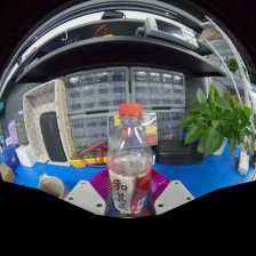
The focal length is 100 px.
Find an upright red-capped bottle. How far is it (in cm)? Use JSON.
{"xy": [129, 160], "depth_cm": 9.3}
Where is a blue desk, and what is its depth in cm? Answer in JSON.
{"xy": [200, 174], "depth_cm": 25.3}
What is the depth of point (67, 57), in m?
0.25
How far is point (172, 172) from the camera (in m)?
0.30
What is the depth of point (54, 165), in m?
0.33
